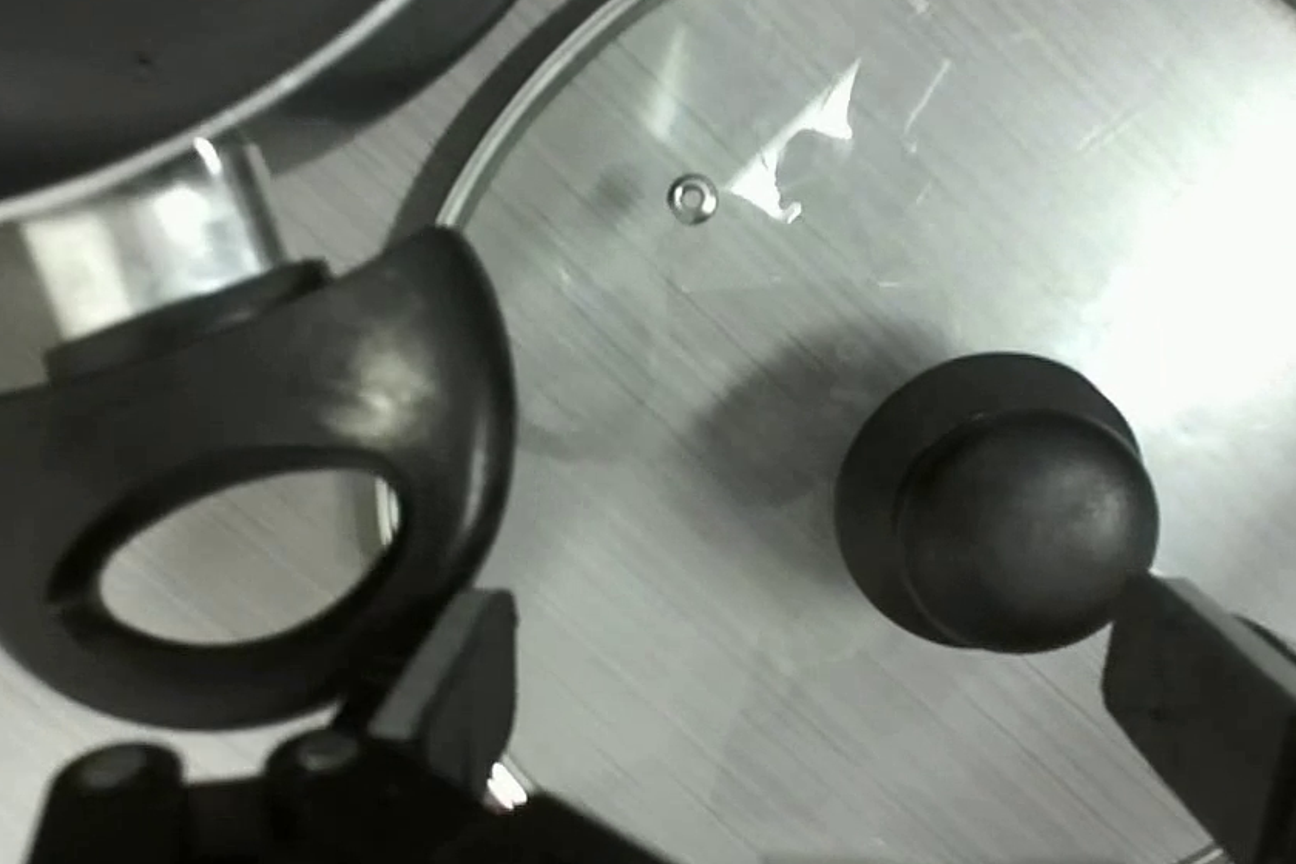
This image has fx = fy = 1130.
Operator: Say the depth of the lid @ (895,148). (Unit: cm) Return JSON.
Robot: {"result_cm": 24.4}
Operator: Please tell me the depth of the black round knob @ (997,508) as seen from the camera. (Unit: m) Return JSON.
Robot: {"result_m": 0.198}
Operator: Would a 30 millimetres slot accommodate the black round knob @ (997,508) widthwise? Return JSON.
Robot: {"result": false}
